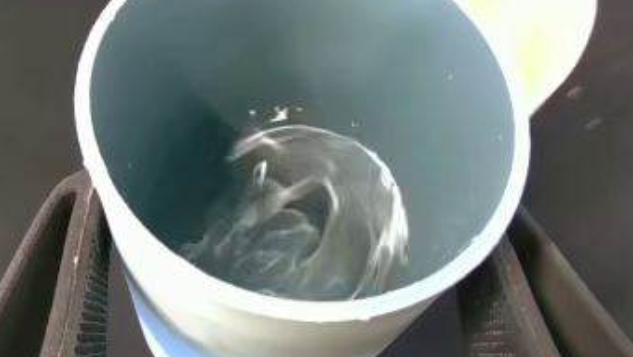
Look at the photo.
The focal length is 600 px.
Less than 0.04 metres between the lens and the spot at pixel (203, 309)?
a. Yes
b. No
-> b
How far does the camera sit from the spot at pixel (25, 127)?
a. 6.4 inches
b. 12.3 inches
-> b
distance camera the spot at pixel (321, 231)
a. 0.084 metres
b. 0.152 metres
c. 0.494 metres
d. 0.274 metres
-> b
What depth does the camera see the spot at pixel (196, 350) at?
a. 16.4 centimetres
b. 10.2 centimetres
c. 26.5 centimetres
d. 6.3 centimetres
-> b
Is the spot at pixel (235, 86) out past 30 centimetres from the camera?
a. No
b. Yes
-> a
